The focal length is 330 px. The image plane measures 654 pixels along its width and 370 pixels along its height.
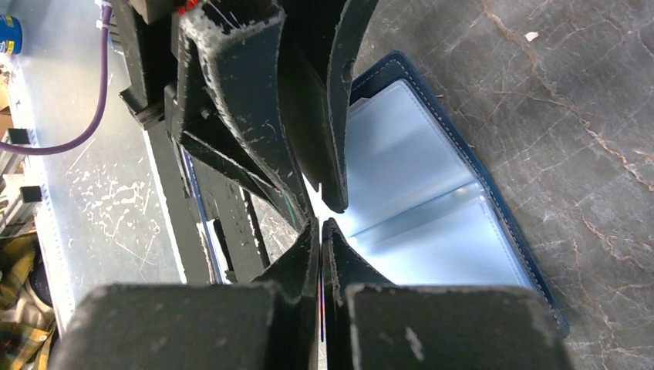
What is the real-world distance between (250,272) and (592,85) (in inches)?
10.06

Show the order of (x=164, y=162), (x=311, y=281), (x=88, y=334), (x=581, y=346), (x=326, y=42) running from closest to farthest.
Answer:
(x=88, y=334) < (x=311, y=281) < (x=326, y=42) < (x=581, y=346) < (x=164, y=162)

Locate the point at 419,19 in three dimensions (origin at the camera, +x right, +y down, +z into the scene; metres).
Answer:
(0.052, -0.092, 0.182)

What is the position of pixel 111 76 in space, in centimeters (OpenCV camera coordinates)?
(-25.1, -12.9, 38.9)

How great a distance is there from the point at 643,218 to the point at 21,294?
3.617ft

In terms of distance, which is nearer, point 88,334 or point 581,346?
point 88,334

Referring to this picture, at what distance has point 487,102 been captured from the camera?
0.545 ft

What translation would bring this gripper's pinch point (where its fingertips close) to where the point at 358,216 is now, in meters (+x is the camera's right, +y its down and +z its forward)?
(0.021, 0.001, 0.049)

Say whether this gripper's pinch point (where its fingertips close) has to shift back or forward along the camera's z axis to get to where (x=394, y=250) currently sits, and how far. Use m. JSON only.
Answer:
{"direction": "forward", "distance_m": 0.041}

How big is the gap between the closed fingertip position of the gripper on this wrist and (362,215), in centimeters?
5.2

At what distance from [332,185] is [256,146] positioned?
5.5 cm

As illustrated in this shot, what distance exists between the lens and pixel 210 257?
30.9 centimetres

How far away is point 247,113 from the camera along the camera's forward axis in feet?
0.329

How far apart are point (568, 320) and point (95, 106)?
516 millimetres

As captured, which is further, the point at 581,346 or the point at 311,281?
the point at 581,346

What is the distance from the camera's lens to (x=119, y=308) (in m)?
0.033

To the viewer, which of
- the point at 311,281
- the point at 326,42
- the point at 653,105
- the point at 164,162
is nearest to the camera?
the point at 311,281

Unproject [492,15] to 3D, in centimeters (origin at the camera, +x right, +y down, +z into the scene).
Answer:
(8.2, -8.3, 16.1)

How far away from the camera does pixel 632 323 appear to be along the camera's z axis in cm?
14.2

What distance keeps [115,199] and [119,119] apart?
0.101m

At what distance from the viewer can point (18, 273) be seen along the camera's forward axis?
79.2cm

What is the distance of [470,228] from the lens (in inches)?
6.59

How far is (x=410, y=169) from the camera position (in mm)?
176

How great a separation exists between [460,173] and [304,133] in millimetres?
81

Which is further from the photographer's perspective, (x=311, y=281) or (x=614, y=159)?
(x=614, y=159)

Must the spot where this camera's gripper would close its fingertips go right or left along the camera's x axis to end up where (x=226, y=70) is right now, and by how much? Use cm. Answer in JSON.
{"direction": "left", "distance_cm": 2.2}

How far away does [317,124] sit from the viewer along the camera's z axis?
5.36 inches
